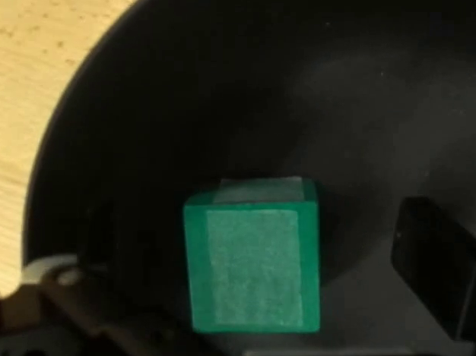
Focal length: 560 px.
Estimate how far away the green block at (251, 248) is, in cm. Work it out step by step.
Physical size ≈ 4.6 cm
Endpoints: (250, 180), (253, 333)
Apparent size = sqrt((253 - 250)^2 + (333 - 180)^2) = 153 px
Depth = focal length * physical size / apparent size = 560 * 4.6 / 153 = 16.8 cm
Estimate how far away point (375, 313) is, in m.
0.18
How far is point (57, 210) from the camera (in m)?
0.15
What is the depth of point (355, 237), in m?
0.18
